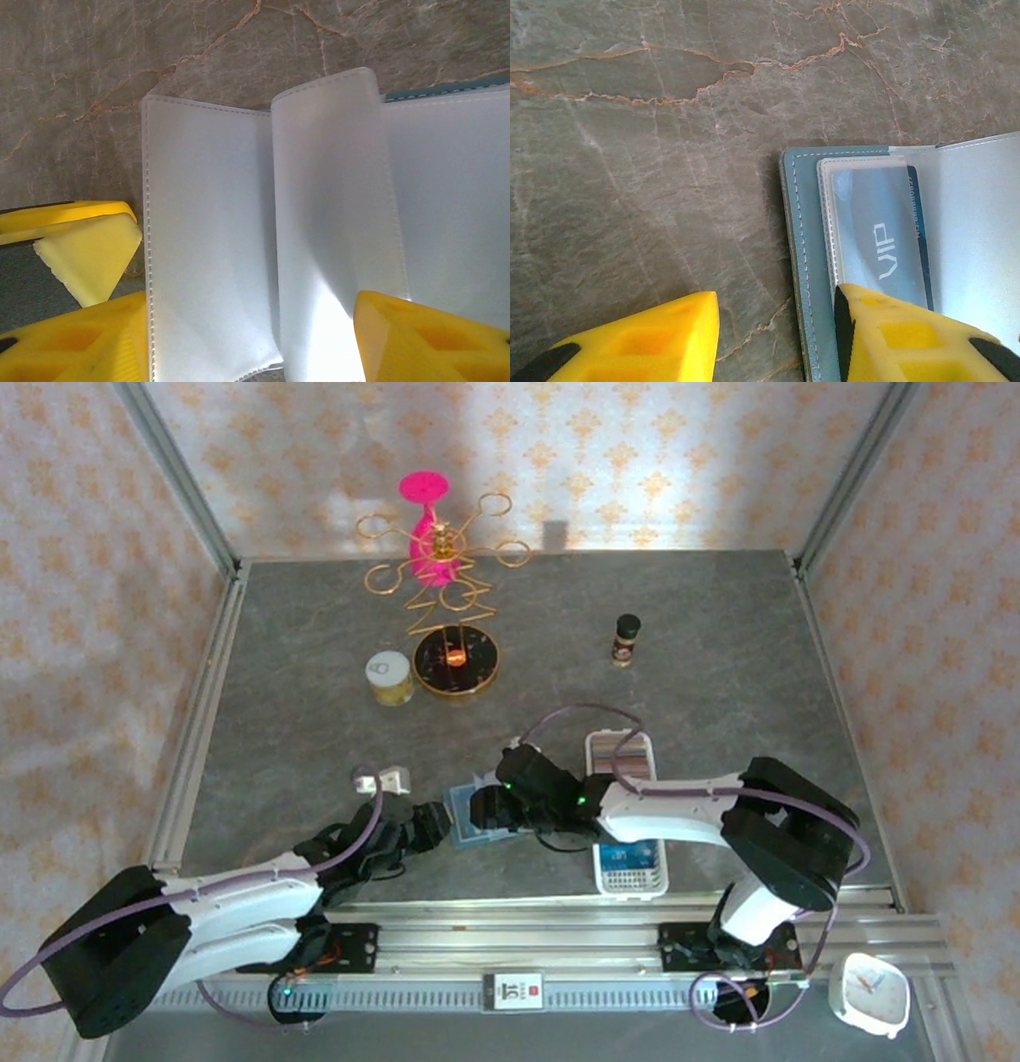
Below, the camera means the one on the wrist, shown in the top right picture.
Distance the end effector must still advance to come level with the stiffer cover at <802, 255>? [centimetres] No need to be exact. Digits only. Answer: 2
